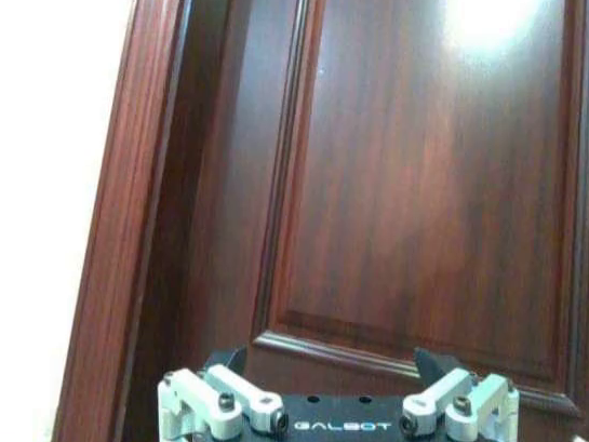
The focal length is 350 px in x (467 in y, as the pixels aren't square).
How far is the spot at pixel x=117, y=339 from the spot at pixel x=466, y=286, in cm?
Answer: About 45.0 centimetres
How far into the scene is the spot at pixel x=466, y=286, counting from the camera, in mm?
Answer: About 464 millimetres
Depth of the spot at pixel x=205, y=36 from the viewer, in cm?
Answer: About 52.6 centimetres
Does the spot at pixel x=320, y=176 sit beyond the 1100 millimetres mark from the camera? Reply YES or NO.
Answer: NO
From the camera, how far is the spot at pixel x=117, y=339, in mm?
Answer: About 429 millimetres
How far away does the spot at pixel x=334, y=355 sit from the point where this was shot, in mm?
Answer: About 482 millimetres
